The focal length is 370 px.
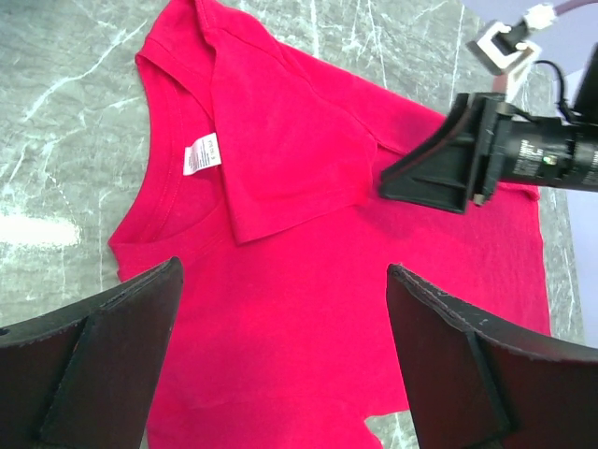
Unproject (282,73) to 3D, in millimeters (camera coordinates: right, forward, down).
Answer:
(-15, 363, -153)

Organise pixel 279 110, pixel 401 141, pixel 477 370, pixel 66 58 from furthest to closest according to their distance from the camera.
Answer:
pixel 401 141
pixel 279 110
pixel 66 58
pixel 477 370

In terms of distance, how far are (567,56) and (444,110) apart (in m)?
0.443

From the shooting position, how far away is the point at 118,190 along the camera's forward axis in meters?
0.274

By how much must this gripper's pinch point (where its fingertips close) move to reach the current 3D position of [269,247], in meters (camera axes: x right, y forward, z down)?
(-0.020, 0.184, 0.001)

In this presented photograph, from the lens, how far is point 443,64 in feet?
1.822

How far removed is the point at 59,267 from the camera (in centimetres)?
24.6

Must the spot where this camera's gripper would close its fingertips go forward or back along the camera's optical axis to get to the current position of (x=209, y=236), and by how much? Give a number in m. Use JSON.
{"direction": "forward", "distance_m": 0.152}

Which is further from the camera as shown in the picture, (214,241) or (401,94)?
(401,94)

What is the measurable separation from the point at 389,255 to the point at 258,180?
18.1 cm

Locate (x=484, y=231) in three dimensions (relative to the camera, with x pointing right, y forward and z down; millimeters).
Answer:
(275, 536, 7)

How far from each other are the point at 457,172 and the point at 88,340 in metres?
0.314

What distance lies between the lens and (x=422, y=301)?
0.105 metres

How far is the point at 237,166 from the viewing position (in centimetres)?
32.0

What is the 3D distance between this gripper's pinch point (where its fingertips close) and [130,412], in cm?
7.1

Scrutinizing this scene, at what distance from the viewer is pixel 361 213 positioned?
404 mm

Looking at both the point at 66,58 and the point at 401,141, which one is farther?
the point at 401,141

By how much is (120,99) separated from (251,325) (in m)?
0.211

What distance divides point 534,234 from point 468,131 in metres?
0.423

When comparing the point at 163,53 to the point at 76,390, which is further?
the point at 163,53

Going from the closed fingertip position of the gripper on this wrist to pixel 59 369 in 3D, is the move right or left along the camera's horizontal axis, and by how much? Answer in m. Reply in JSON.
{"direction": "left", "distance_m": 0.042}

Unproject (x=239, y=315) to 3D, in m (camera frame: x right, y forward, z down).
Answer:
(-0.049, 0.307, 0.074)

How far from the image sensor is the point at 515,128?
315 mm

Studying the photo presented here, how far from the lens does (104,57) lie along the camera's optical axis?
28.3 cm

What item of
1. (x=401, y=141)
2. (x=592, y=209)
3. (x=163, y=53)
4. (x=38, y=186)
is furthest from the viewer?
(x=592, y=209)

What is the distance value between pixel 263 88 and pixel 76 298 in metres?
0.238

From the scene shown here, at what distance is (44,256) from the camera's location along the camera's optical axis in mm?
243
